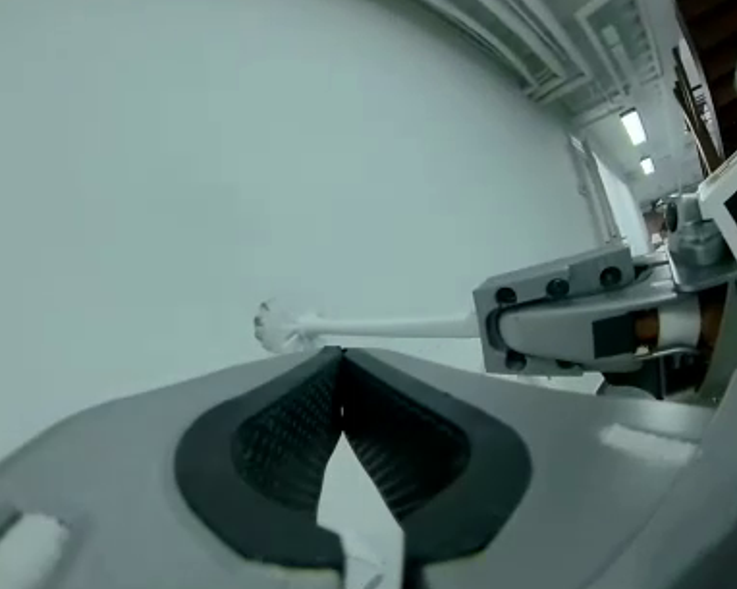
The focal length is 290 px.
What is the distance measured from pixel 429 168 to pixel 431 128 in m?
0.194

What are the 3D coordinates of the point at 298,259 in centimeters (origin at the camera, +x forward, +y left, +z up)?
(62.9, 15.5, 7.3)

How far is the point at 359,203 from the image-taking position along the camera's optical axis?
73.7 centimetres

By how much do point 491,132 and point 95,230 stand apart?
5.144 feet

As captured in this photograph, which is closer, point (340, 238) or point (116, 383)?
point (116, 383)

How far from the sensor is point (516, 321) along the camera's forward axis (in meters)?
0.165

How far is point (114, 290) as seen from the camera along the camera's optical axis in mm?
416

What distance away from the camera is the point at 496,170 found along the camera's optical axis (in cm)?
120.2

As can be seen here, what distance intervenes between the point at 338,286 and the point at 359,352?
0.579m

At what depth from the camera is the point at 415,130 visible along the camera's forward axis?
906 mm

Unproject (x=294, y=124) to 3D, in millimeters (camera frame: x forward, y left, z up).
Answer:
(634, 188, 428)

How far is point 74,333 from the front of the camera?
0.373 meters

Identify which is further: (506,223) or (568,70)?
(568,70)

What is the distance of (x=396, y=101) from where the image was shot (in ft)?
2.842

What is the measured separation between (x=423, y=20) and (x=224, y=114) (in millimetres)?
1302

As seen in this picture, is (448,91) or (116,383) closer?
(116,383)

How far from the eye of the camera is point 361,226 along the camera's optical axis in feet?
2.414
